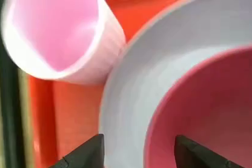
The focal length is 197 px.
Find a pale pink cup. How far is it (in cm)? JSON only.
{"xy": [60, 36], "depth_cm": 21.6}
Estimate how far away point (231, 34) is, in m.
0.190
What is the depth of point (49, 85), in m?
0.247
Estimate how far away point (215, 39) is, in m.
0.195
